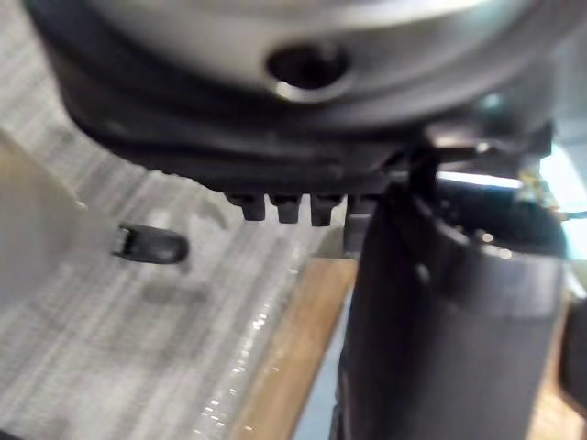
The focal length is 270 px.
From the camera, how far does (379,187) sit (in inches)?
2.71

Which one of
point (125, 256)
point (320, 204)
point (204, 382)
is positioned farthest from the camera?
point (204, 382)

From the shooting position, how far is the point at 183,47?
4.0 cm

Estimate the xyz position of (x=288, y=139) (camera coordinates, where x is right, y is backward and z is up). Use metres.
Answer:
(-0.003, -0.052, 0.018)

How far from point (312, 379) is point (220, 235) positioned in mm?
368

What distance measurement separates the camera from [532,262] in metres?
0.039

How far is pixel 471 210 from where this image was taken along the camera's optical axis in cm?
5.1

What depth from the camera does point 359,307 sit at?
7.1 cm

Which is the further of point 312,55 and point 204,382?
point 204,382

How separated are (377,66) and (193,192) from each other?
0.633 meters

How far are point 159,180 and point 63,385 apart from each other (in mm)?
428

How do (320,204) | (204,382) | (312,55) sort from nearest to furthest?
(312,55)
(320,204)
(204,382)

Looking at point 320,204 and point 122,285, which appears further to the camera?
point 122,285

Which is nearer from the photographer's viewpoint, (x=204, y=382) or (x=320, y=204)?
(x=320, y=204)

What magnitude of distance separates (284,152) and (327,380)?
0.501m

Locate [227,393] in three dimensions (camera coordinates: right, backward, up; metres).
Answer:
(-0.187, -0.652, -0.375)

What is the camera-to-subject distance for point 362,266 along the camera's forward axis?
0.072m

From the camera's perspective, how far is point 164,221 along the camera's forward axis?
0.587m

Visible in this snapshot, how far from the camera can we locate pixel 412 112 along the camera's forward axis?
46mm

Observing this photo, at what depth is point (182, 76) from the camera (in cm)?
4.3

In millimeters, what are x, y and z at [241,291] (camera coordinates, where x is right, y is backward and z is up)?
(-158, -675, -136)

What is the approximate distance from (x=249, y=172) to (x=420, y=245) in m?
0.040

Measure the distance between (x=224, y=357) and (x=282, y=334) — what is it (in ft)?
0.519
